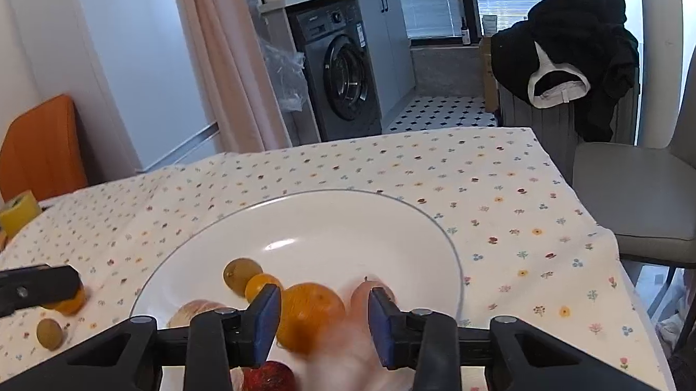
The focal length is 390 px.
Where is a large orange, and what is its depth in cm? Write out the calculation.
Pixel: (310, 307)
Opposite edges: (279, 342), (328, 288)
Size in the image = sqrt((328 - 279)^2 + (342 - 288)^2) = 73 px
Physical size: about 4.1 cm
Depth = focal length * physical size / size in the image = 390 * 4.1 / 73 = 21.9 cm
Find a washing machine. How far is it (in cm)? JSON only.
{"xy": [327, 33], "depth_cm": 166.6}
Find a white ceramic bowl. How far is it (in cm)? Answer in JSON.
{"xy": [339, 236], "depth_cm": 27.9}
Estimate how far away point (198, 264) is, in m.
0.274
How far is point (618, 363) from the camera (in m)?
0.149
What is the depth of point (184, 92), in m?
1.108
